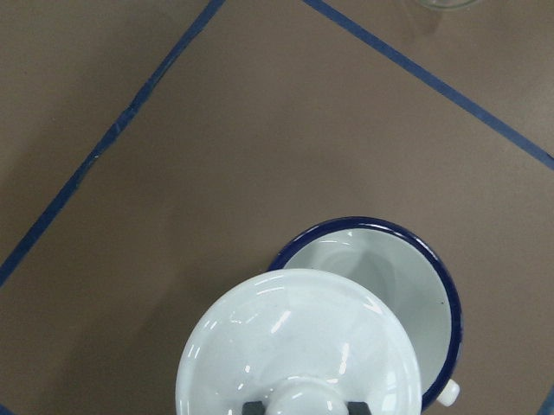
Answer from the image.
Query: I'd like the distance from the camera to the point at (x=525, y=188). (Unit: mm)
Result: 322 mm
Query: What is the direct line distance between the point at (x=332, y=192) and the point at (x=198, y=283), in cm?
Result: 12.3 cm
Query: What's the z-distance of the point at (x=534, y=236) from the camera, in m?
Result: 0.318 m
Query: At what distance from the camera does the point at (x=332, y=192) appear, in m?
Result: 0.314 m
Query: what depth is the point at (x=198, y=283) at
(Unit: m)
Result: 0.300 m
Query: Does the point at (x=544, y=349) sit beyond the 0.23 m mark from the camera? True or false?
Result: true
